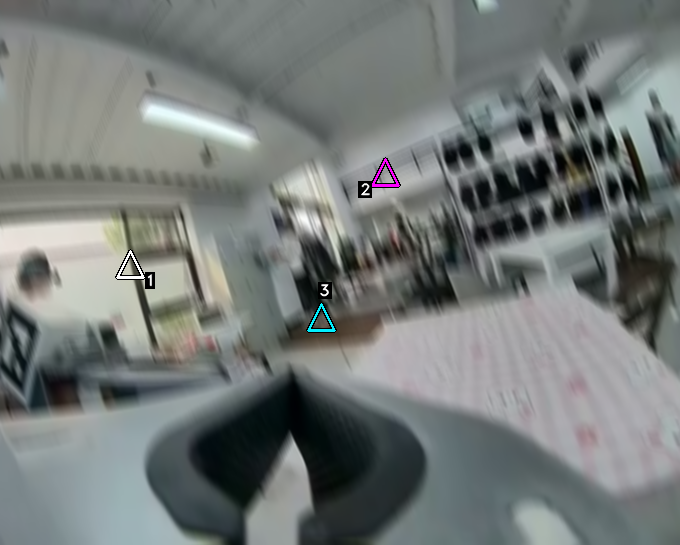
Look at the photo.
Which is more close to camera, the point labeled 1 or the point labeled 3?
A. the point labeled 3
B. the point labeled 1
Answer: B
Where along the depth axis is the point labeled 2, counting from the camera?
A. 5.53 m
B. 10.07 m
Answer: A
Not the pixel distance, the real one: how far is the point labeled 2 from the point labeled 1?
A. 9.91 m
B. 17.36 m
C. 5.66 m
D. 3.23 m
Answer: C
